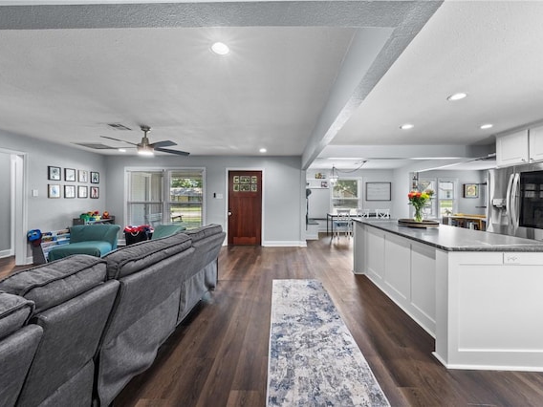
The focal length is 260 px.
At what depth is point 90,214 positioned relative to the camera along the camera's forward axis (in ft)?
19.4

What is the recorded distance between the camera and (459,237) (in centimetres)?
225

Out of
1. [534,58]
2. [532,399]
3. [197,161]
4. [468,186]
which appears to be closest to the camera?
[532,399]

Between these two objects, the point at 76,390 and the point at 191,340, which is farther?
the point at 191,340

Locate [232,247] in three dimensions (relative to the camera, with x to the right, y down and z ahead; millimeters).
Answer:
(-929, 1075, 6238)

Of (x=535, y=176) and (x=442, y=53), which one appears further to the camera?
(x=535, y=176)

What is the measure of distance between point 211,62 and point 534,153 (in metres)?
4.26

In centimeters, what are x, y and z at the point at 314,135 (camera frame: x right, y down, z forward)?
(66, -105, 396)

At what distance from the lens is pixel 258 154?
6.33 m

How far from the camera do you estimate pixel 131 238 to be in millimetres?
4229

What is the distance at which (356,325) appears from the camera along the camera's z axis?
2375mm

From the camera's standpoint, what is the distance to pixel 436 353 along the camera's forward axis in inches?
75.5

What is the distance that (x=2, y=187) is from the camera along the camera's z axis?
17.6 ft

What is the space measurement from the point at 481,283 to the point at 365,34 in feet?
6.17

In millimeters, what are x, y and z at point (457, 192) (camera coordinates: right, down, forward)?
(6326, -372, 8619)

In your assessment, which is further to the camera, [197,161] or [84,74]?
[197,161]

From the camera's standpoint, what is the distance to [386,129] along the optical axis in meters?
3.78

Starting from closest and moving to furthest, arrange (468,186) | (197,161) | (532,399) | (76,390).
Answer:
1. (76,390)
2. (532,399)
3. (197,161)
4. (468,186)

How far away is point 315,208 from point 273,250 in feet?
12.8

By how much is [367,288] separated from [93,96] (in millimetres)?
3969

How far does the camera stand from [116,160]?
672 centimetres

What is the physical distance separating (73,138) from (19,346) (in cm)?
511

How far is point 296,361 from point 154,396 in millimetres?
906
